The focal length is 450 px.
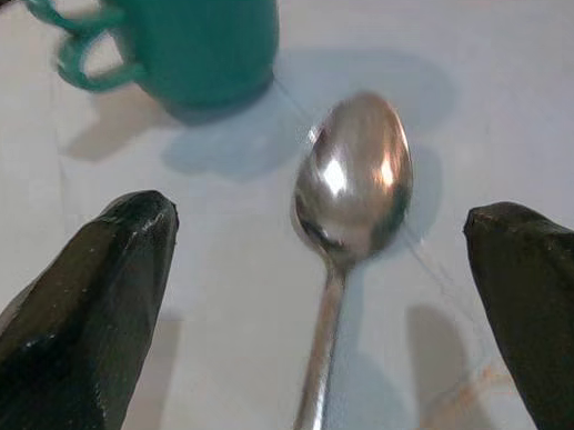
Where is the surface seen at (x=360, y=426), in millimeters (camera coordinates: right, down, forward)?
(19, 54, 118)

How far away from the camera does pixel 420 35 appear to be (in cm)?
24.3

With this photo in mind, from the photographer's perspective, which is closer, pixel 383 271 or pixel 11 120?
pixel 383 271

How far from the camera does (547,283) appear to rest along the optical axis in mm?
75

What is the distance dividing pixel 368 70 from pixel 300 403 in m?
0.16

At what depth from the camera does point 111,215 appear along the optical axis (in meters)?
0.08

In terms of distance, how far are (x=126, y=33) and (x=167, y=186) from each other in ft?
0.20

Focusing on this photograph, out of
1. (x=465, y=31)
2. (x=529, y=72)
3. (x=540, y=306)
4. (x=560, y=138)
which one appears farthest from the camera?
(x=465, y=31)

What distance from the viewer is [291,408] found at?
12.1 centimetres

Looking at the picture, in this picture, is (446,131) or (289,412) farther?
(446,131)

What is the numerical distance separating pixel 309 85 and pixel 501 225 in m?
0.15

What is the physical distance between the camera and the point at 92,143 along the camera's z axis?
0.668 ft

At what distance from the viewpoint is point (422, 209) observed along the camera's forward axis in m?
0.16

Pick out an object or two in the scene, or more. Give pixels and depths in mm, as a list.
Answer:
- spoon [344, 209]: 148 mm

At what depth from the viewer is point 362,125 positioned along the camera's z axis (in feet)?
0.53

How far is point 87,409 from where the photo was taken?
65 millimetres

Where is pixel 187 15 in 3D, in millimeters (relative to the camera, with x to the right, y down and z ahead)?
(-39, -77, 169)

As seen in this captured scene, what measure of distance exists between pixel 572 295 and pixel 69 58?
0.584ft
